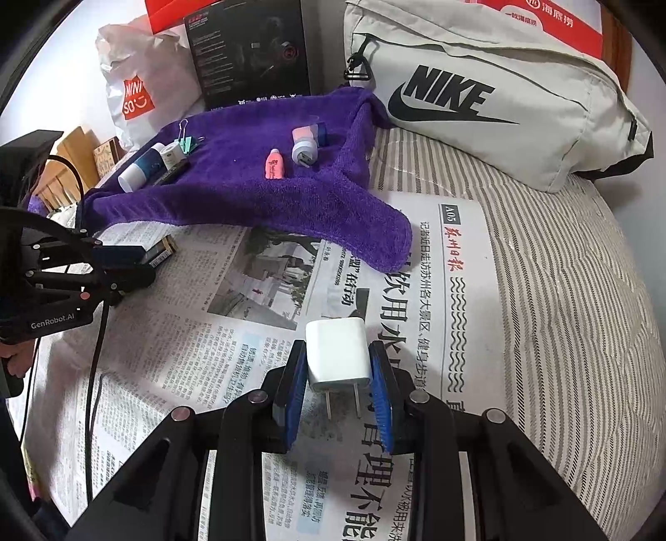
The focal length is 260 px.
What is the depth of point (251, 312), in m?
0.143
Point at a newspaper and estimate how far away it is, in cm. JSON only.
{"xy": [223, 314], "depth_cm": 14.3}
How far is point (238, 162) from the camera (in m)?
0.236
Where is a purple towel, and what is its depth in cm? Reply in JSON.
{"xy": [327, 202], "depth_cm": 14.8}
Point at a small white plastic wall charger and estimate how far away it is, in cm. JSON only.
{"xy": [336, 344], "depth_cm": 10.7}
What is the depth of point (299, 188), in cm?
14.8
